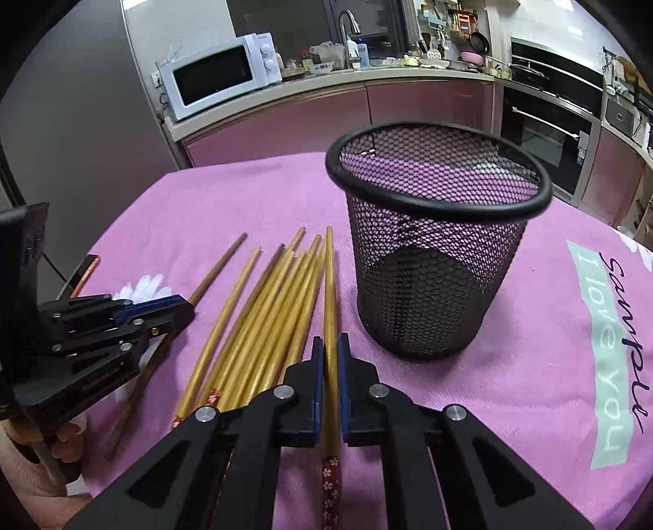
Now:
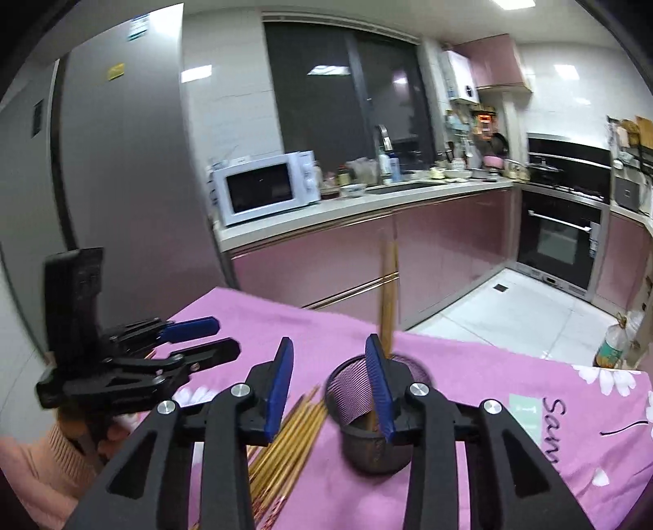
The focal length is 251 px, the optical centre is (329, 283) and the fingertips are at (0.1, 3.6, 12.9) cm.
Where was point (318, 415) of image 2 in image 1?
[313, 271]
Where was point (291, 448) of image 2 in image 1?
[274, 326]
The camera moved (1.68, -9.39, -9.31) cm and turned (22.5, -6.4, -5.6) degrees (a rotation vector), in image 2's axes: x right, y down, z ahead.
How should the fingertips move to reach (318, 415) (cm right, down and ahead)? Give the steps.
Match in image 1: (313, 271)
Lens distortion: too large to triangulate
Estimated depth ≈ 25.9 cm
Right of the camera ≈ -1.2 cm
Down from the camera ≈ 15.1 cm
From the fingertips = (right, down, depth) - fingertips = (-1.2, 15.1, 25.9) - (0.1, 3.6, 12.9) = (-1.3, 11.5, 13.0) cm
Between the fingers? no
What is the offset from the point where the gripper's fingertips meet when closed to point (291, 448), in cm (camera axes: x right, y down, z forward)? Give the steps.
Match in image 1: (274, 326)
Lens distortion: too large to triangulate
Estimated depth ≈ 22.2 cm
Right of the camera ≈ -4.0 cm
Down from the camera ≈ 17.5 cm
From the fingertips = (right, down, depth) - fingertips = (-4.0, 17.5, 22.2) - (0.1, 3.6, 12.9) = (-4.1, 13.9, 9.3) cm
Between the fingers? no
